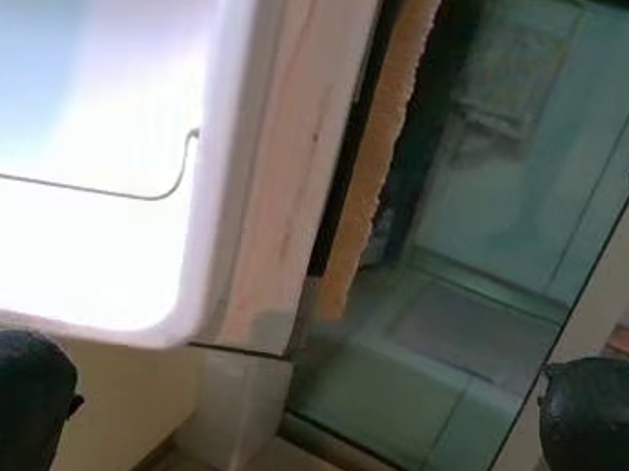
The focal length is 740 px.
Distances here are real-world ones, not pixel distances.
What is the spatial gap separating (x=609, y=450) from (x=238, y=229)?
0.586 ft

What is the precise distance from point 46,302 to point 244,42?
0.385ft

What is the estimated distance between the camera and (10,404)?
7.8 cm

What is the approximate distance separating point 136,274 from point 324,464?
881 millimetres

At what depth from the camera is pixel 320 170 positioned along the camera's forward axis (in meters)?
0.282

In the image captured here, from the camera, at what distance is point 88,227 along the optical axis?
292 millimetres

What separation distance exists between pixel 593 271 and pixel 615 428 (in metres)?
0.865

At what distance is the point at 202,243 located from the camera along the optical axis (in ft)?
0.799

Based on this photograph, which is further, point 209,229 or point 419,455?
point 419,455

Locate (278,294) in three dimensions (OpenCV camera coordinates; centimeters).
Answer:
(-1.5, 2.4, 29.8)

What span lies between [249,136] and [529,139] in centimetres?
96.7

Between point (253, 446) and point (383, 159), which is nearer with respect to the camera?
point (383, 159)

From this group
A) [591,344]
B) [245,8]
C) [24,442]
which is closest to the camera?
[24,442]

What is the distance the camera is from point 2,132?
0.954 feet

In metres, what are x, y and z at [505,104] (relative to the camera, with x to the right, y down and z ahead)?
(0.283, -0.193, 1.168)

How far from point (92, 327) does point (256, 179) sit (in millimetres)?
80

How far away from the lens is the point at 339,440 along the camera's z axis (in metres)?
1.089

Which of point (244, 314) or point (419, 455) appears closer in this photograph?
point (244, 314)

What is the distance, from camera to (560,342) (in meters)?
0.921

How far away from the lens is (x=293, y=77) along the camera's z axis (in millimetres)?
236

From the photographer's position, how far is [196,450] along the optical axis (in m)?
1.014

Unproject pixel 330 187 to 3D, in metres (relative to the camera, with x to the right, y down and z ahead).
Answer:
(0.005, -0.019, 0.297)

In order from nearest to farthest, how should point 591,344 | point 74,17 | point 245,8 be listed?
point 245,8, point 74,17, point 591,344
